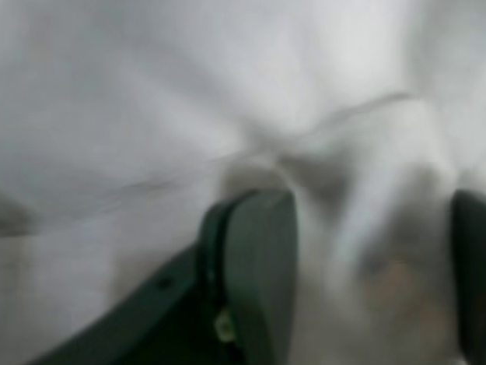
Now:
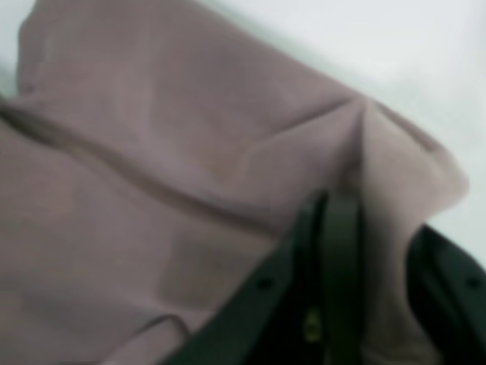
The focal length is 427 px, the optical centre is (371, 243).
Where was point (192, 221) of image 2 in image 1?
out of view
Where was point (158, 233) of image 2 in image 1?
out of view
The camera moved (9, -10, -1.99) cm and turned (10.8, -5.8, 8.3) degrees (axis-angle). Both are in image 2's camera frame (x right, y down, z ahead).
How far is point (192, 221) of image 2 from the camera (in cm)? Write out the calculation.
Same point in image 1: out of view, so can't triangulate
Depth ≈ 14.2 cm
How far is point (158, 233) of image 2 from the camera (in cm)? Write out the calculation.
Same point in image 1: out of view, so can't triangulate
Depth ≈ 14.2 cm
